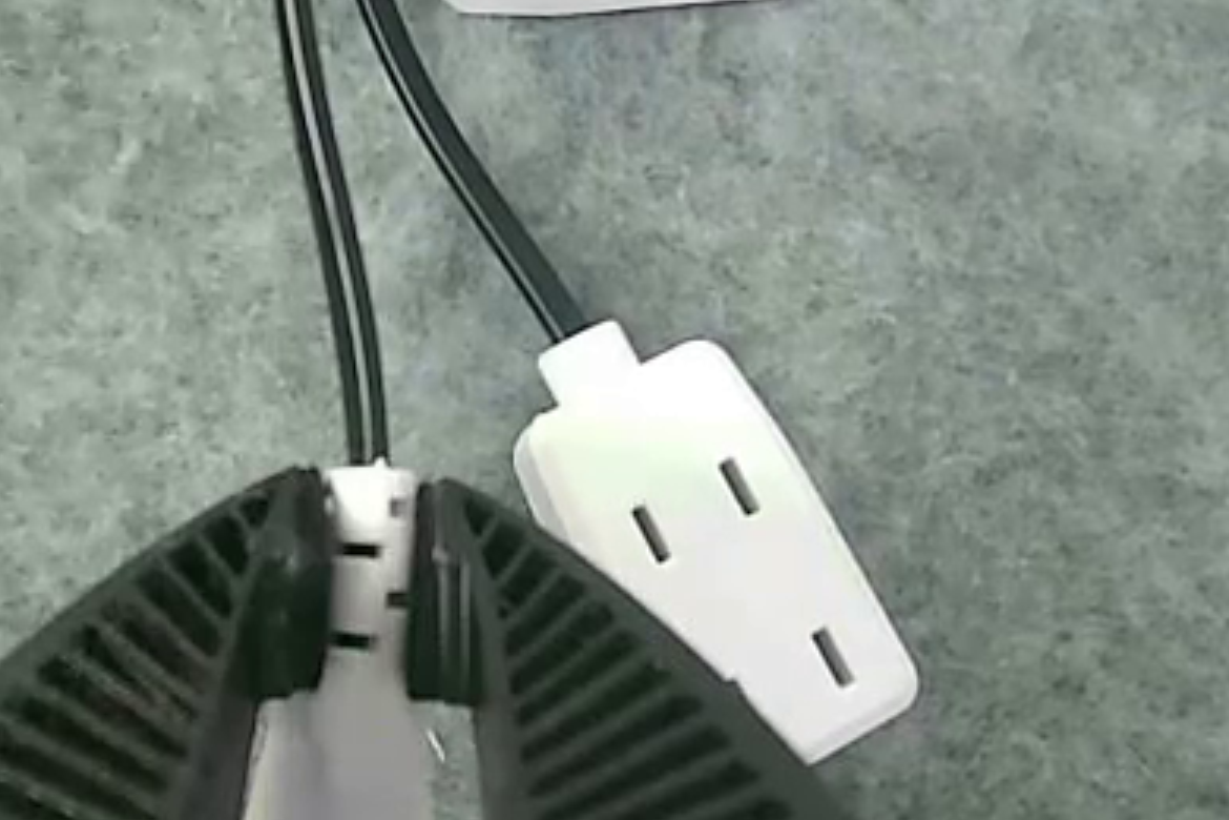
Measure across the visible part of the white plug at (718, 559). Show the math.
Physical size ~ 5.6 cm
Edges: (568, 341), (843, 742)
Apparent size = sqrt((843 - 568)**2 + (742 - 341)**2) = 486 px
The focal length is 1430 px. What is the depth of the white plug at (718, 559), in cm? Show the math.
Distance = focal length * physical size / apparent size = 1430 * 5.6 / 486 = 16.5 cm
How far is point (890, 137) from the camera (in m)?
0.203
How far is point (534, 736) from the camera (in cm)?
9.8
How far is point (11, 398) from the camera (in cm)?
18.6
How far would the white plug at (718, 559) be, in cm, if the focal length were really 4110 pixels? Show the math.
Distance = focal length * physical size / apparent size = 4110 * 5.6 / 486 = 47.4 cm
